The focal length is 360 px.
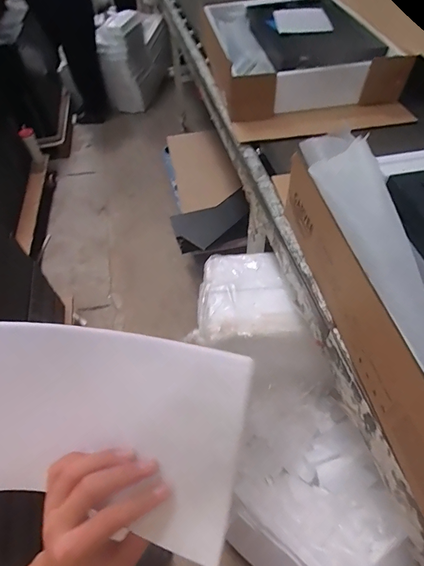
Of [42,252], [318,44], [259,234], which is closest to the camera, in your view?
[259,234]

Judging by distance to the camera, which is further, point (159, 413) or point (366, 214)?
point (366, 214)

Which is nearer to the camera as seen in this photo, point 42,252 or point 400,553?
point 400,553

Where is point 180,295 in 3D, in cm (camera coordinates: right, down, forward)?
(-18.3, 7.3, 204.9)

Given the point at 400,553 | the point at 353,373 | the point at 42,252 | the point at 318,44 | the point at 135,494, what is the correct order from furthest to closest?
the point at 42,252 → the point at 318,44 → the point at 400,553 → the point at 353,373 → the point at 135,494

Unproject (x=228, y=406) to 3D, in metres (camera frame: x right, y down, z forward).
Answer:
(0.013, 0.097, 0.281)

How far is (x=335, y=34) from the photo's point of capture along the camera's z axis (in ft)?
5.075

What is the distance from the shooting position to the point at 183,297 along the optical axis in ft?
6.738

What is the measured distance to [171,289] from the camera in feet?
6.664

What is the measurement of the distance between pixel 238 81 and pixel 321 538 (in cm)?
146.1

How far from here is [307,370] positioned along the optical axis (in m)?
1.104

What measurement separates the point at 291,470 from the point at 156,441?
1031 millimetres

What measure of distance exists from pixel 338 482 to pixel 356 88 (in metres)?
1.343

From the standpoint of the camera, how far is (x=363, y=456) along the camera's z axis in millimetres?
1044

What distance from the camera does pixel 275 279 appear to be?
1176 mm

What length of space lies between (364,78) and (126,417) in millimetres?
1468

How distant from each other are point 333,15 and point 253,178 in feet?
3.431

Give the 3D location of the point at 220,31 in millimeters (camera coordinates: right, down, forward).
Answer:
(34, -1143, 1678)

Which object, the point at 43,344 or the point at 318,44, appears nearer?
the point at 43,344

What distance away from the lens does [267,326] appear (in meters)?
1.061

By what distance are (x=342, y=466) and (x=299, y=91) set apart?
1.277 m

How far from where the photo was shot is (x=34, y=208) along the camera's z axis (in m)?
2.375

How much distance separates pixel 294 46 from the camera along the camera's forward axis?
1.578 meters
